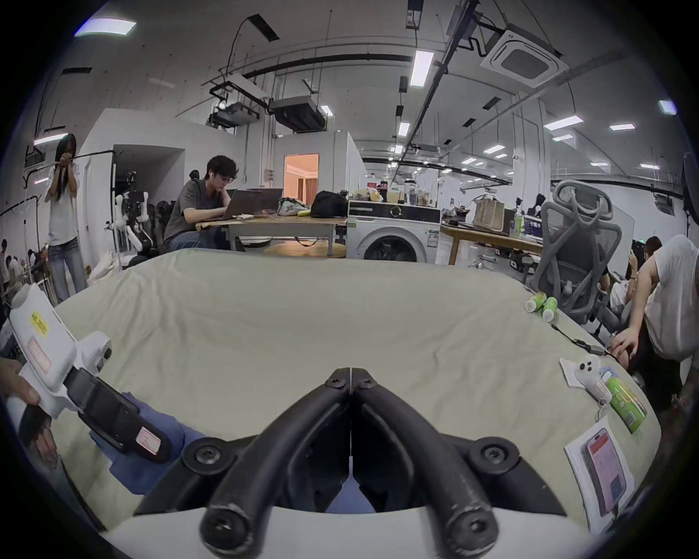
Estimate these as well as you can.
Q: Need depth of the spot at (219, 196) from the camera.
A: 4.4 feet.
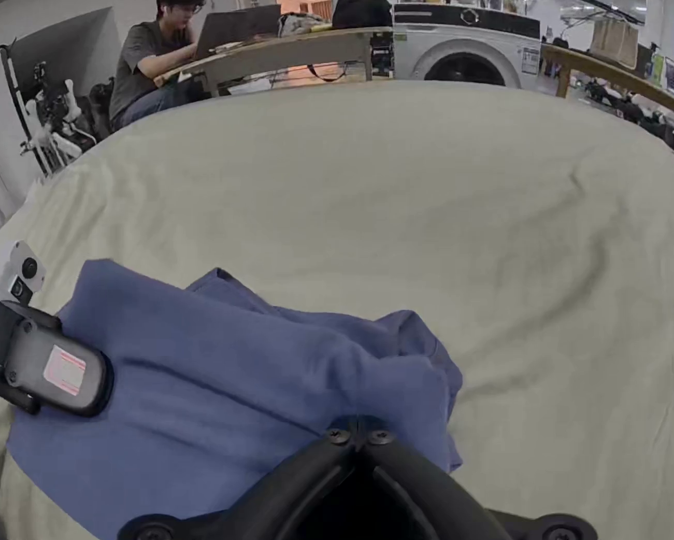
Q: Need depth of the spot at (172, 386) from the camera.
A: 0.4 feet.
